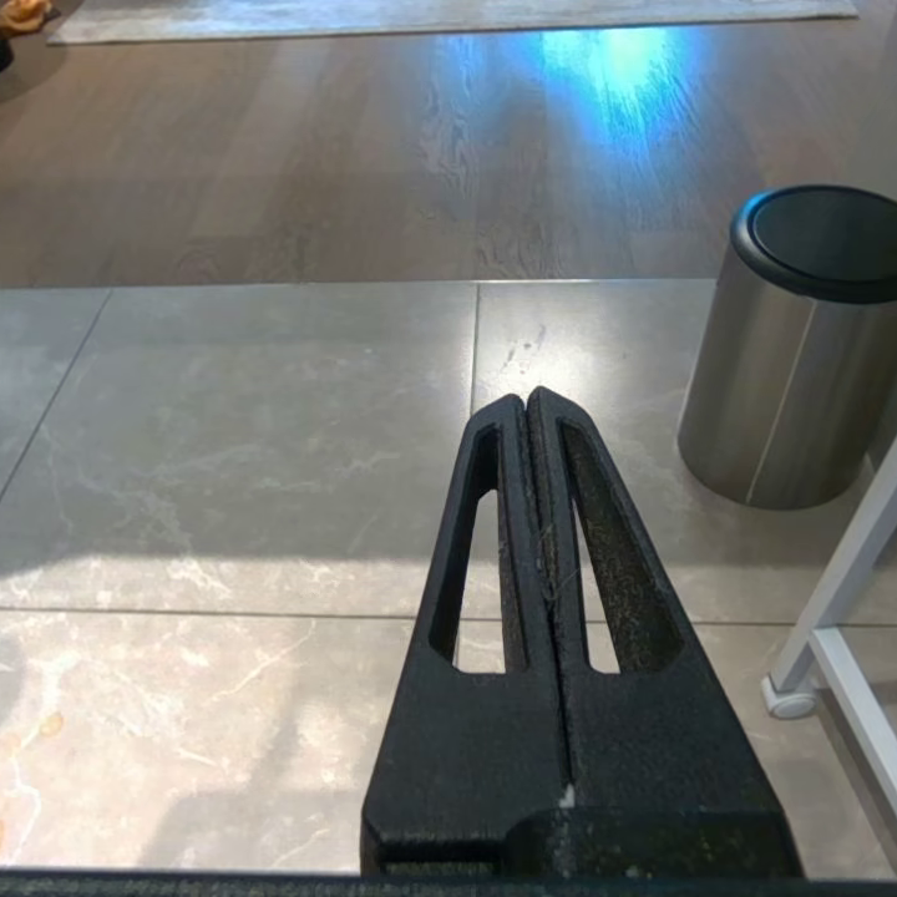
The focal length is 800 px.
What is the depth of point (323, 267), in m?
1.288
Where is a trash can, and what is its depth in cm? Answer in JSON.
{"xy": [839, 257], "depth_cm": 78.0}
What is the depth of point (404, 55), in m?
1.786
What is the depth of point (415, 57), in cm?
178.3
